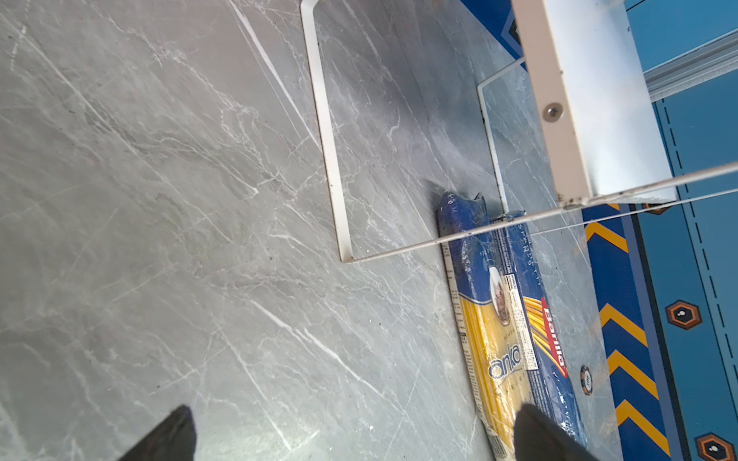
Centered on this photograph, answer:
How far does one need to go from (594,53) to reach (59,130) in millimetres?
286

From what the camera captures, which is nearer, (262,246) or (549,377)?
(262,246)

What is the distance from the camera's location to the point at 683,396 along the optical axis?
574 millimetres

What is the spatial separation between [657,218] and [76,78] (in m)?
0.851

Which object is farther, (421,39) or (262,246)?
(421,39)

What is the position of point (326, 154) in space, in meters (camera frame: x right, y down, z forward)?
(-0.034, -0.056, 0.262)

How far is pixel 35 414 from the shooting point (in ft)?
0.426

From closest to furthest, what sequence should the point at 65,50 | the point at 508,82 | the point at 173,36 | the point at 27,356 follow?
1. the point at 27,356
2. the point at 65,50
3. the point at 173,36
4. the point at 508,82

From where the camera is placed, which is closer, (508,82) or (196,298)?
(196,298)

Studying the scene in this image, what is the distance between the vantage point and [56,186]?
14.9 cm

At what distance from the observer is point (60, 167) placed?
15.2 cm

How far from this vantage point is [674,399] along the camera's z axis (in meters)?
0.581

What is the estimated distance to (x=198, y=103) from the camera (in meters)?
0.202

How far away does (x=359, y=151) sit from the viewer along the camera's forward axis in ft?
0.950

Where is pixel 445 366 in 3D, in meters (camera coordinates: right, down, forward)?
(0.071, 0.120, 0.309)

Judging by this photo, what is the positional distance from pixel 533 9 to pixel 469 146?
0.940ft

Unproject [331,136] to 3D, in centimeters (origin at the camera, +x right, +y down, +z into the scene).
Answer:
(-3.1, -7.1, 26.8)

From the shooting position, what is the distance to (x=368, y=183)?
289 mm

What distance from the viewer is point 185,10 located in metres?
0.209

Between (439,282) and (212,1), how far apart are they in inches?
11.09

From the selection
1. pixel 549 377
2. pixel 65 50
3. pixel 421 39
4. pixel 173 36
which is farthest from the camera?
pixel 421 39

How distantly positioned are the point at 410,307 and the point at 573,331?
0.384 meters

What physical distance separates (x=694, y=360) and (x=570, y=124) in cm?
68.8
